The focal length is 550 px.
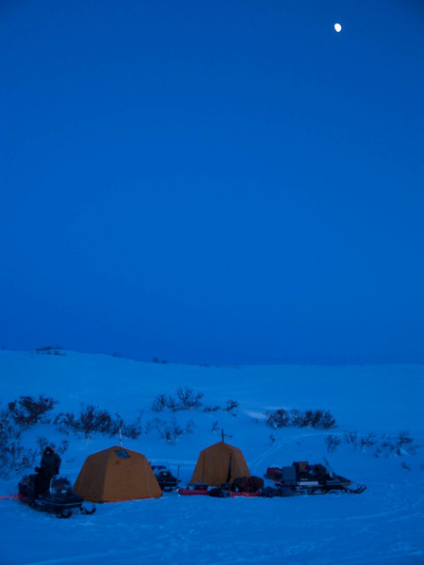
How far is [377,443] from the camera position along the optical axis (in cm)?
1919

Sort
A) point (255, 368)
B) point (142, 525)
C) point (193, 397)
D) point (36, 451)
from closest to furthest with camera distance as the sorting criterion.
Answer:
point (142, 525) → point (36, 451) → point (193, 397) → point (255, 368)

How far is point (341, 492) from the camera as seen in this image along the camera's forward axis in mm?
12664

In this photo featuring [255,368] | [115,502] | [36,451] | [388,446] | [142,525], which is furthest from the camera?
[255,368]

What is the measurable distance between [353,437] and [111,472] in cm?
1068

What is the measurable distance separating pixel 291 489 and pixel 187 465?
4252 mm

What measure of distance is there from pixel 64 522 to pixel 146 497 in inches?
108

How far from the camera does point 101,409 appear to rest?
21797mm

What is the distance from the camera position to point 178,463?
52.7ft

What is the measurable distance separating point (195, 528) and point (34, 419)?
34.6 feet

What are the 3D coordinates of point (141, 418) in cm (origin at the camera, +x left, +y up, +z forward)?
(271, -526, 2109)

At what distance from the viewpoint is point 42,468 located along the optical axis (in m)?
10.6

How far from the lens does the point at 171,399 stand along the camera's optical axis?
23438 mm

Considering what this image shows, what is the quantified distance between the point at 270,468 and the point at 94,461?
4.89 meters

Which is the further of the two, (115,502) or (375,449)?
(375,449)

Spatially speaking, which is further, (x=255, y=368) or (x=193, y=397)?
(x=255, y=368)

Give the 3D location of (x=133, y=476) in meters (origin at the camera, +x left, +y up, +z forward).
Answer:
(1.73, -4.25, 11.99)

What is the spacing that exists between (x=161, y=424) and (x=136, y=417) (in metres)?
1.34

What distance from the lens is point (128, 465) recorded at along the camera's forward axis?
12102 mm

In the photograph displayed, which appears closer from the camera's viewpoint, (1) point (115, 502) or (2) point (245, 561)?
(2) point (245, 561)

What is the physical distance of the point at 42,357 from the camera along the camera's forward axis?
29.1 m

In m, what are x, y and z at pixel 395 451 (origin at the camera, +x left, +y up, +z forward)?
(-6.04, -5.57, 18.00)

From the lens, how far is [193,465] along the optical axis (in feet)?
52.7
